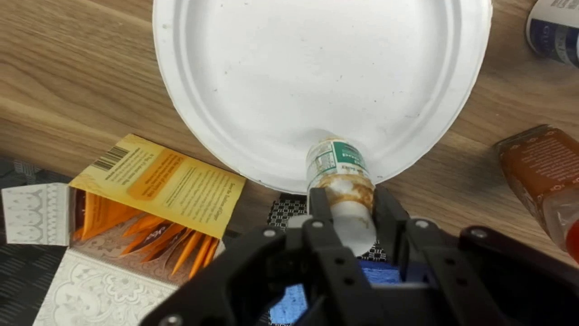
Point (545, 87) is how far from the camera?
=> As far as I can tell, point (545, 87) is 0.232 m from the camera.
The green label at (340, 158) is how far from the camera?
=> As far as I can tell, the green label at (340, 158) is 0.200 m from the camera.
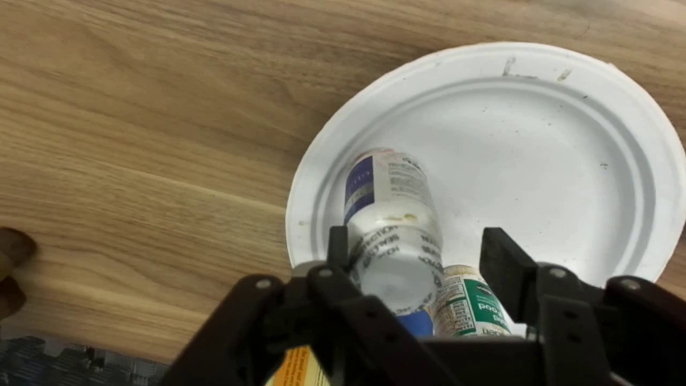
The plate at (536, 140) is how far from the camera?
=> As far as I can tell, the plate at (536, 140) is 0.214 m from the camera.
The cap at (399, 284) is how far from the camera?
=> As far as I can tell, the cap at (399, 284) is 0.159 m from the camera.
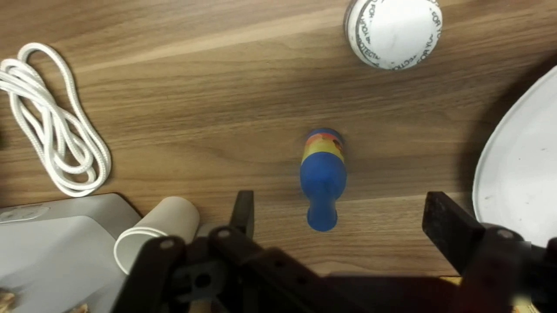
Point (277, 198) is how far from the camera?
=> As far as I can tell, point (277, 198) is 0.307 m from the camera.
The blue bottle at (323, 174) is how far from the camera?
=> As far as I can tell, the blue bottle at (323, 174) is 0.204 m from the camera.
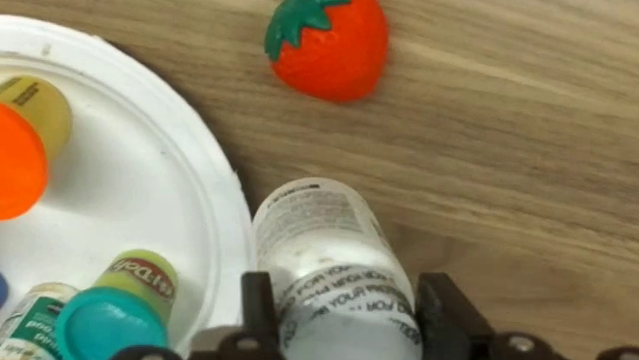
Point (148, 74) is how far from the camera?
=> As far as I can tell, point (148, 74) is 0.258 m from the camera.
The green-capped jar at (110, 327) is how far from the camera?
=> As far as I can tell, the green-capped jar at (110, 327) is 0.266 m from the camera.
